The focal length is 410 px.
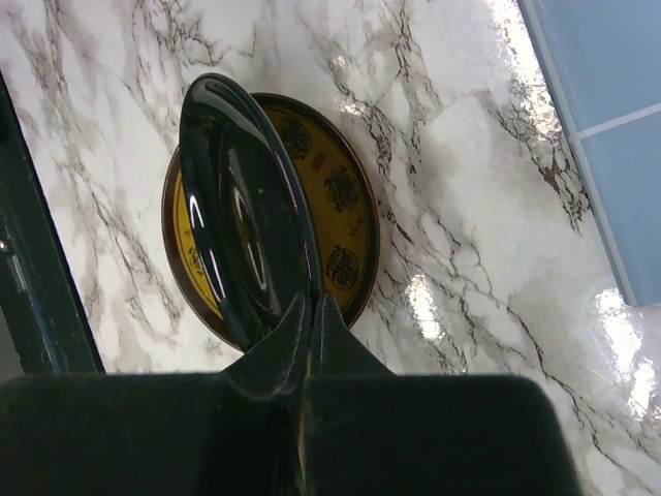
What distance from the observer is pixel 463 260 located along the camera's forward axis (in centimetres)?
19.8

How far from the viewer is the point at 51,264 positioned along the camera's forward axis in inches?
14.67

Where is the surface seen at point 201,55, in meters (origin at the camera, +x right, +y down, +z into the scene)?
(-0.082, -0.121, 0.250)

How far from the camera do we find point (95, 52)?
0.964 feet

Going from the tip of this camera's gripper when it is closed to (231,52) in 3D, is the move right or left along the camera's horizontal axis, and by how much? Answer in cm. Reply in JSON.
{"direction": "left", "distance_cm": 5.4}

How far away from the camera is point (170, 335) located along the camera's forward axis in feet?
1.009

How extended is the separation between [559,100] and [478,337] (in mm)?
112

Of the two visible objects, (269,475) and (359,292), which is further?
(359,292)

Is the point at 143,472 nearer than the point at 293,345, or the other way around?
the point at 143,472

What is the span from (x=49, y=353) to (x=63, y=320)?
44 mm

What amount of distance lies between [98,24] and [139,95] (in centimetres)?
6.4

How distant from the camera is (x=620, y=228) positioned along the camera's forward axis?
0.158 meters

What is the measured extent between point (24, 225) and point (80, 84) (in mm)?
161

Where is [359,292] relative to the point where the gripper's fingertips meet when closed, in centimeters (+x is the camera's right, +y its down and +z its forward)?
(2.0, 0.3, 6.7)

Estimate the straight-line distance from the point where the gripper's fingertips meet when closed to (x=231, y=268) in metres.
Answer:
0.057

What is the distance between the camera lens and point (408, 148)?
0.659 feet

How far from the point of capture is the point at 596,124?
0.158 metres

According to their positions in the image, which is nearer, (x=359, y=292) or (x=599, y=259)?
(x=599, y=259)

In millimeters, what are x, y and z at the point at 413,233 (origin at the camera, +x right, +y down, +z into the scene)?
(41, -9, 207)

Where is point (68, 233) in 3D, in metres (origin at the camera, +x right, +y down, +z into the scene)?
(-0.229, -0.015, 0.348)

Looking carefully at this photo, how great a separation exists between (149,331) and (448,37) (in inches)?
11.37

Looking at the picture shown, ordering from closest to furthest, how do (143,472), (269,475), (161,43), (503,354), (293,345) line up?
(143,472) → (269,475) → (293,345) → (503,354) → (161,43)

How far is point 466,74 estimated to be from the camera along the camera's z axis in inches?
7.21

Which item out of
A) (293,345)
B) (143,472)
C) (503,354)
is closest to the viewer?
(143,472)

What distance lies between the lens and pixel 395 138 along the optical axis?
0.203 metres

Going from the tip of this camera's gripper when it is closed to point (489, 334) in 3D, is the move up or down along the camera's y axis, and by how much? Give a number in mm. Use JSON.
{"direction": "down", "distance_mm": 22}

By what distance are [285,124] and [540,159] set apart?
0.419 ft
